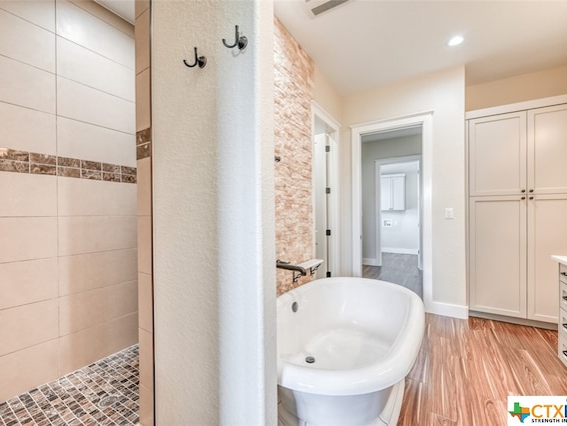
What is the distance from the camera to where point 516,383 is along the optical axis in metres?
1.73

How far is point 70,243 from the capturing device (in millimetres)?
1755

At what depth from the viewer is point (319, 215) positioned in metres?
3.24

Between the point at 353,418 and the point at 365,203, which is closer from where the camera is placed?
the point at 353,418

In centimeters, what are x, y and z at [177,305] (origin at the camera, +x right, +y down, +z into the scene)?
(-39, 34, 92)

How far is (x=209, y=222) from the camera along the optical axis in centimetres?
82

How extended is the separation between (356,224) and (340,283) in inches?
48.7

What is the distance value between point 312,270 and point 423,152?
1939mm

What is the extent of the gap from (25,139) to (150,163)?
1185mm

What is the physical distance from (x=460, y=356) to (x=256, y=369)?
2108 millimetres

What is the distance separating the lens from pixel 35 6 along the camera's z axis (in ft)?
5.22

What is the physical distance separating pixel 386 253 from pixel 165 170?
7029 mm

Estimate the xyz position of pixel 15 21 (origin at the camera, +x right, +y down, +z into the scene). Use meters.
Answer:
(-1.65, -1.18, 1.51)

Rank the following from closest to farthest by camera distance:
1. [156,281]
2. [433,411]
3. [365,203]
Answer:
[156,281]
[433,411]
[365,203]

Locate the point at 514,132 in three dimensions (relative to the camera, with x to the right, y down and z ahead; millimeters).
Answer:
(2333, -813, 2633)

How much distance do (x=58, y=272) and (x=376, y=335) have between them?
95.5 inches

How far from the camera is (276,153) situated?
199cm

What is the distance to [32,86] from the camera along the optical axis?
1.58 m

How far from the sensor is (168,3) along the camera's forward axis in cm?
94

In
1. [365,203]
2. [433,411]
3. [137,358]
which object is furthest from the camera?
[365,203]

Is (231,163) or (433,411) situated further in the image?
(433,411)

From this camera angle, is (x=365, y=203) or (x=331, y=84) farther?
(x=365, y=203)

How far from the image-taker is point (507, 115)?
2655mm
